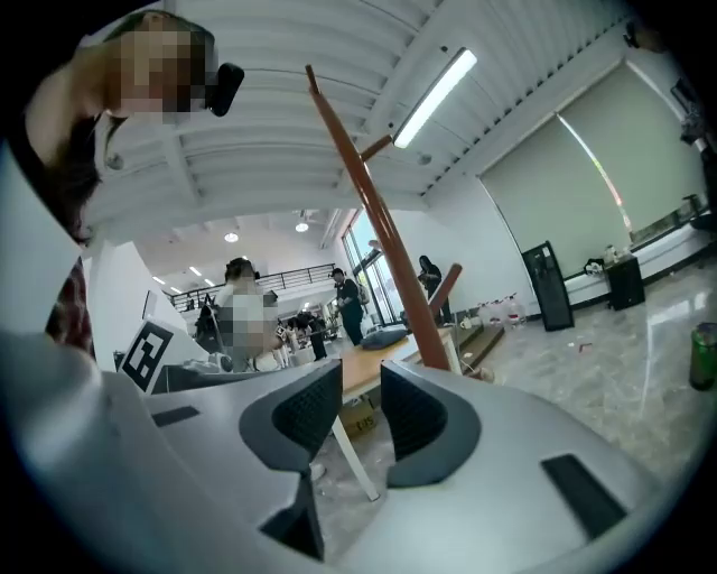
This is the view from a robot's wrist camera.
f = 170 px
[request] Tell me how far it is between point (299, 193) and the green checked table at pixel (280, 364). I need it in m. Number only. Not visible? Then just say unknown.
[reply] unknown
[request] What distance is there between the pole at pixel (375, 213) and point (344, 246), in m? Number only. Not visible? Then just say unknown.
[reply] 7.79
